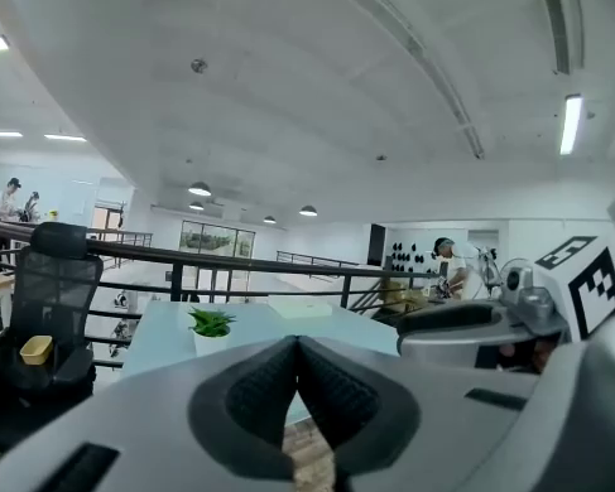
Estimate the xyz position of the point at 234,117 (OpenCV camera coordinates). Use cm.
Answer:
(-141.0, -254.1, 315.5)

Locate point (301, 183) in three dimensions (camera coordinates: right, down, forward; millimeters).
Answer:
(-190, -2028, 5978)

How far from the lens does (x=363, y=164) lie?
4.584m

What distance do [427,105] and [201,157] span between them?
513.9cm

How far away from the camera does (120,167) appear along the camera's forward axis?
8.027ft

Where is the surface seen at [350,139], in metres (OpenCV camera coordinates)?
(0.926, -2.231, 3.654)

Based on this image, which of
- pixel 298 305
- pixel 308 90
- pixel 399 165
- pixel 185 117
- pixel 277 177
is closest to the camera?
pixel 298 305

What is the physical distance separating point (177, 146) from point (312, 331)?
5.253m

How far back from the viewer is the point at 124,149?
2.302m

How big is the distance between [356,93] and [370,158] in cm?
197.5

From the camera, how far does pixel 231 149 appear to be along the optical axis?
4.195m

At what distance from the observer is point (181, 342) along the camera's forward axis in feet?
1.685

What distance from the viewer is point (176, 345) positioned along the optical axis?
48.9 cm

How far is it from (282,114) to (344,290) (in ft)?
10.629

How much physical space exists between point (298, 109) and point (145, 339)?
12.075 feet

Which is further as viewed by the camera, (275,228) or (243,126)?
(275,228)

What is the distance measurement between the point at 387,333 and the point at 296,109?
3.543m

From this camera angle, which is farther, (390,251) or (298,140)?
(390,251)

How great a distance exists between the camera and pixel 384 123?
2.971 m

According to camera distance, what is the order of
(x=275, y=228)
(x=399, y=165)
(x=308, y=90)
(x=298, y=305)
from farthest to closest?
(x=275, y=228) > (x=399, y=165) > (x=308, y=90) > (x=298, y=305)

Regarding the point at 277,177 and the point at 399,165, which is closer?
the point at 399,165

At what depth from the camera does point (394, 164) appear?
4.318 m

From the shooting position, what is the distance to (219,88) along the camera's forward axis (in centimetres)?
240.2
